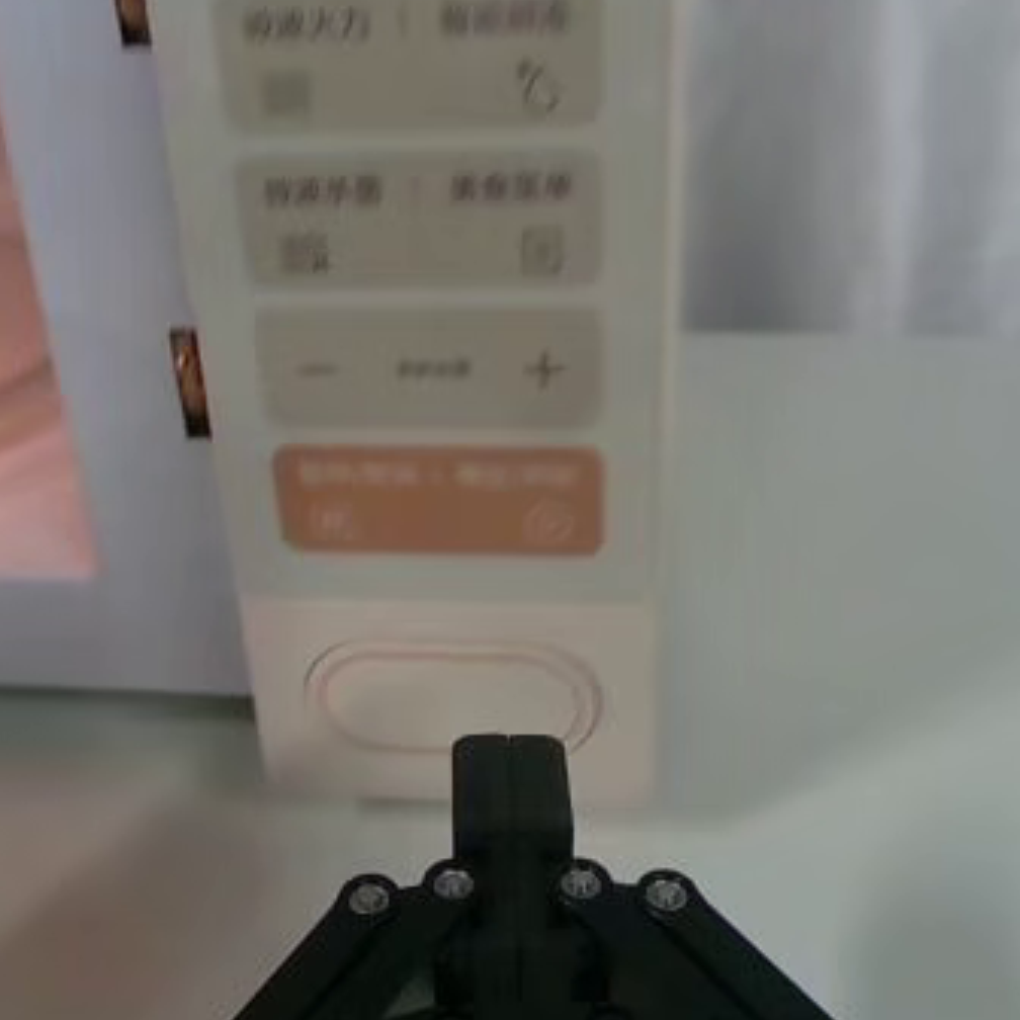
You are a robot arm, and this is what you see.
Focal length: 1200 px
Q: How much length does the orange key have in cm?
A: 5.9cm
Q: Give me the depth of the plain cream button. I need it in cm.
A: 23.5cm
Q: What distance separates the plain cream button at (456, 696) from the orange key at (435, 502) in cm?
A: 4.6cm
